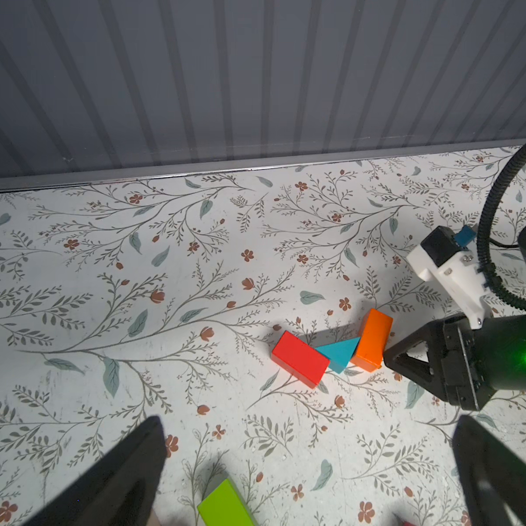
L/R of the orange brick near (367, 358) w.r.t. gripper - right
lateral correction for the teal block near (338, 351) - right 0.034m
sensor-to-orange brick near (367, 358) distance - 0.324m
approach-axis distance from the fingertips to the teal block near (338, 351) - 0.184m
